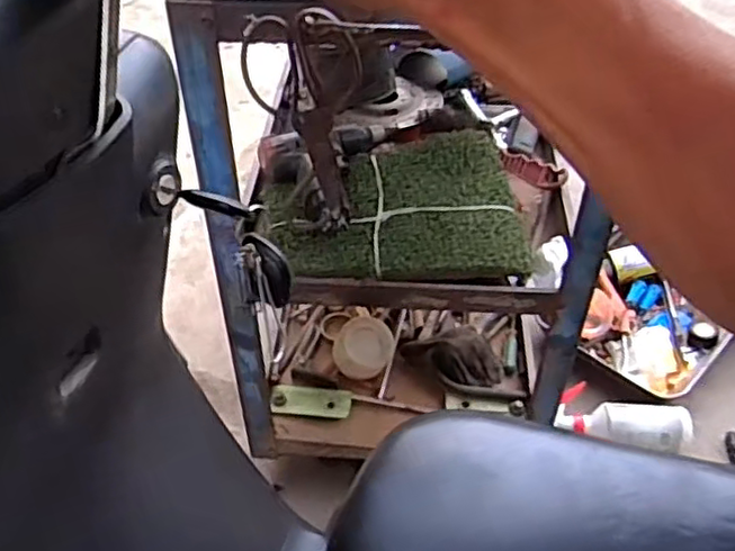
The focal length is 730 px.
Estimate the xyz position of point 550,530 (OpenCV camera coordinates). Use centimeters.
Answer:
(8.4, 11.7, 33.4)

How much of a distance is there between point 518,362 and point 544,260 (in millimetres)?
334

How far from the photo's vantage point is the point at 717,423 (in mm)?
1135

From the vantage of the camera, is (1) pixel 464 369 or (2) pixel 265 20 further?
(1) pixel 464 369

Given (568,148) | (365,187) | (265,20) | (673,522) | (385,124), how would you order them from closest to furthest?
(568,148), (673,522), (265,20), (365,187), (385,124)

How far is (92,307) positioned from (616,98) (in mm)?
262

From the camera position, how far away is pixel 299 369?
3.580 ft

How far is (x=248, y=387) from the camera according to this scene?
0.91 metres

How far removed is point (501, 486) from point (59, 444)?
9.20 inches

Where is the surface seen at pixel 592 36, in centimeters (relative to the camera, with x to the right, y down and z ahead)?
(7.0, -7.4, 22.5)

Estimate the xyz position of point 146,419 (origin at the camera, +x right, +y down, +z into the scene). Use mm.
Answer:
(-153, 100, 512)

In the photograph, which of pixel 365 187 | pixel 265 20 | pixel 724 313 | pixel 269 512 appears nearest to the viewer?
pixel 724 313

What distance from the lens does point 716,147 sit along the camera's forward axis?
0.24 metres

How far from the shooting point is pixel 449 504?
13.84 inches

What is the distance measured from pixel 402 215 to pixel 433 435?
48.8 cm

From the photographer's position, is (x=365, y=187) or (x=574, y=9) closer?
(x=574, y=9)

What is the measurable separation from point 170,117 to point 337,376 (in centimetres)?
77.3

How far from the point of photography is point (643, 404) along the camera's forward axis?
1135 mm

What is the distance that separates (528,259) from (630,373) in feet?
1.66

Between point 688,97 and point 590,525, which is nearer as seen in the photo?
point 688,97

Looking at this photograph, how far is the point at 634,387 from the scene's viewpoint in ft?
3.71

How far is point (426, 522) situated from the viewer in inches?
13.68

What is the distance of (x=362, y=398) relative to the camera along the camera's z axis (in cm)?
105.8
